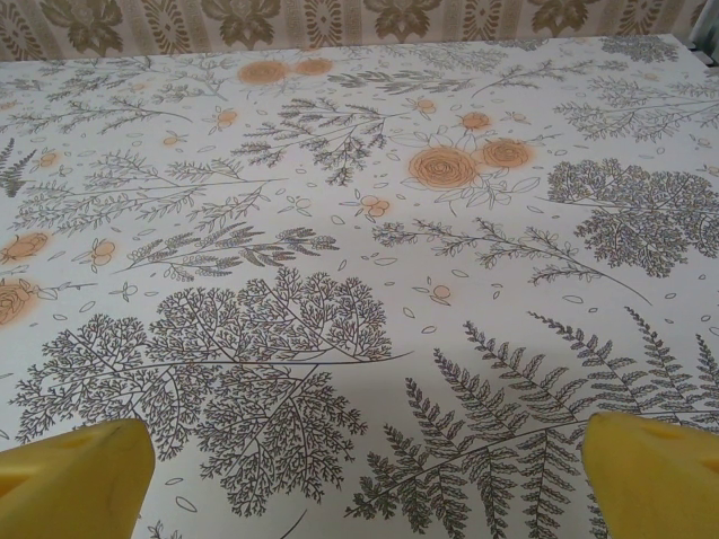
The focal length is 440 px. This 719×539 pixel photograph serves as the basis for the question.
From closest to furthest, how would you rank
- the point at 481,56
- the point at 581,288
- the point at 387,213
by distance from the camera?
the point at 581,288, the point at 387,213, the point at 481,56

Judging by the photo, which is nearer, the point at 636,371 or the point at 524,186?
the point at 636,371

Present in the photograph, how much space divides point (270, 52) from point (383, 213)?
8.76 inches

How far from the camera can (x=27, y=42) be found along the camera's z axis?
1.336 feet

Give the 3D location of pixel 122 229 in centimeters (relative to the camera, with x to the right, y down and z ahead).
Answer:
(-13.0, -2.2, 24.0)

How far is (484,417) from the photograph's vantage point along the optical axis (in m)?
0.165

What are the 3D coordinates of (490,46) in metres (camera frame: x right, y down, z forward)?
(0.109, -0.185, 0.363)

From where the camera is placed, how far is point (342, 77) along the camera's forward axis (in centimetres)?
33.9

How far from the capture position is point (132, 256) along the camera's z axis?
8.93 inches

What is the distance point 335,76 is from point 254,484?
294 mm

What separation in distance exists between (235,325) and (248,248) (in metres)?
0.046

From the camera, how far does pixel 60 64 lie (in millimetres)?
376

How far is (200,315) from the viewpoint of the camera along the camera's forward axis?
20.1cm

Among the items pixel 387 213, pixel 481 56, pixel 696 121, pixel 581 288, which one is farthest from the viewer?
pixel 481 56

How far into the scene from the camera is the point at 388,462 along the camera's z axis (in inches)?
6.16

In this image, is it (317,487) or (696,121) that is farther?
(696,121)

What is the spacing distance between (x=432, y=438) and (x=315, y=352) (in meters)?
0.058

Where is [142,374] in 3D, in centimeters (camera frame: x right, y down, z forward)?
(-9.0, 4.4, 18.3)

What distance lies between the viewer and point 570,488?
14.8 cm

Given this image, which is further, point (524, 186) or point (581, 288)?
point (524, 186)

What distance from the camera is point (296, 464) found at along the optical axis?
15.8cm

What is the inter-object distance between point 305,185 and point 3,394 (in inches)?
6.71

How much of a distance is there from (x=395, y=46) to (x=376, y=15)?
48mm
